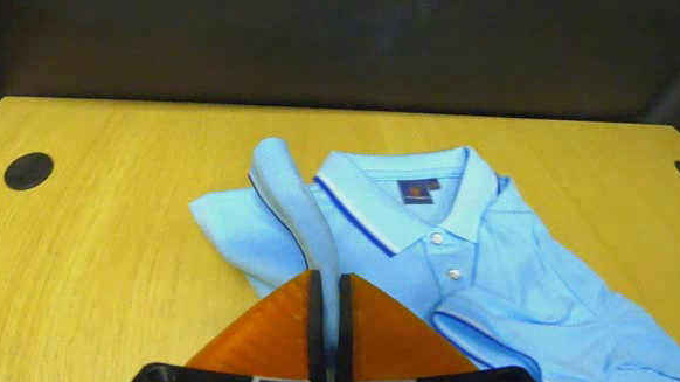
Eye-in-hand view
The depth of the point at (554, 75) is 39.0cm.
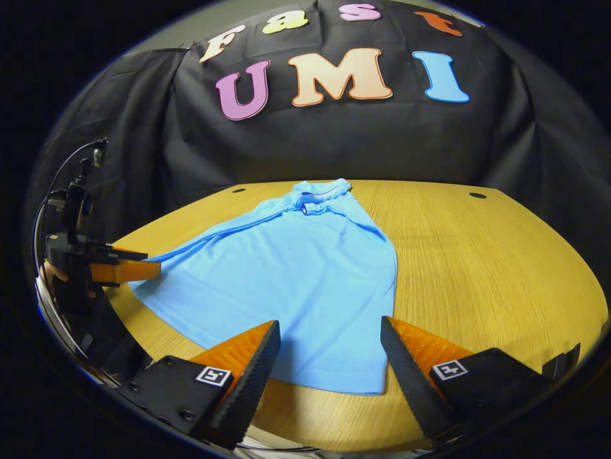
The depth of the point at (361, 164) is 68.4cm.
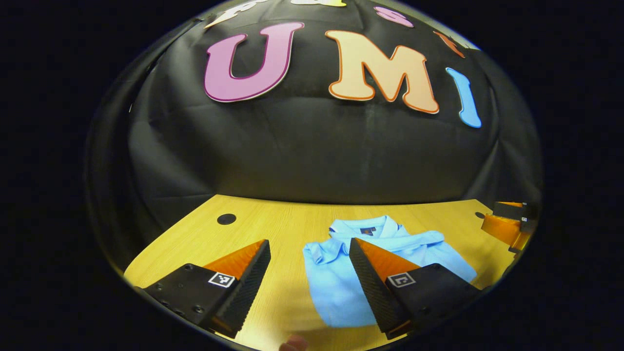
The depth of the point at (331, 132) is 36.7cm.
